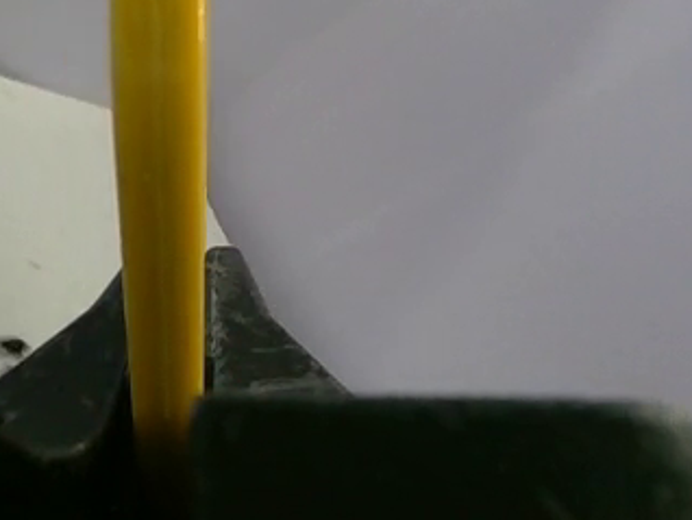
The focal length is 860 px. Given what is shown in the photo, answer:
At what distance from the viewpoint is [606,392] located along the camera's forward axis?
0.983 meters

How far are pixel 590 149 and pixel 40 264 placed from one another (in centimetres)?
61.0

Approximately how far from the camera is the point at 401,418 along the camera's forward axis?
36 millimetres

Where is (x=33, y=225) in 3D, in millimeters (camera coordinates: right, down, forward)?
(-277, -30, 733)

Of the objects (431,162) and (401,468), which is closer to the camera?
(401,468)

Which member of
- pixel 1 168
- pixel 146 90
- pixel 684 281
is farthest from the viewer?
pixel 684 281

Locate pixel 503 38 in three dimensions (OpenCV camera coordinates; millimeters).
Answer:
(184, -262, 1015)

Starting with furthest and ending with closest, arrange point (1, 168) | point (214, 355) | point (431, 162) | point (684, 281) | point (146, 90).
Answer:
point (431, 162) > point (684, 281) > point (1, 168) > point (214, 355) > point (146, 90)

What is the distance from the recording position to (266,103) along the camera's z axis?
3.669 ft

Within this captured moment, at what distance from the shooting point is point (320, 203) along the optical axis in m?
1.091

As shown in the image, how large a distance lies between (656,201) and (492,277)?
0.192 m

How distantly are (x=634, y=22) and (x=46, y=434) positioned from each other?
39.32 inches

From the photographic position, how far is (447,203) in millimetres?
1038

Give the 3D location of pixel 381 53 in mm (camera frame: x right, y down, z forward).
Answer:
(44, -259, 1065)

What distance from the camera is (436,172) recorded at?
1.044 m

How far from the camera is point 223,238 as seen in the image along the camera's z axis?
1.095 metres

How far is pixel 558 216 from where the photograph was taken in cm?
99.7

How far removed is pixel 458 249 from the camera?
1.035 m

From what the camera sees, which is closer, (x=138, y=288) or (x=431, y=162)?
(x=138, y=288)

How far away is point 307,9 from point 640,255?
465mm

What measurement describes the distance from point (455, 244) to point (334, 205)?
0.522 ft

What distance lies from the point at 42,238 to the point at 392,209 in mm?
463

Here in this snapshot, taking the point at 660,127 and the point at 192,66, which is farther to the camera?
the point at 660,127
